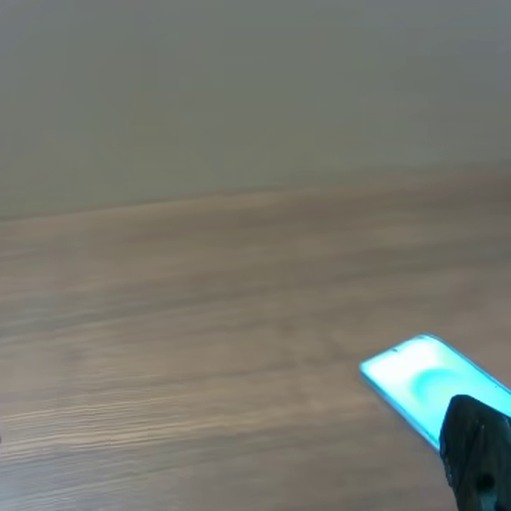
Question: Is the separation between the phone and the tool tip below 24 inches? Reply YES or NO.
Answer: YES

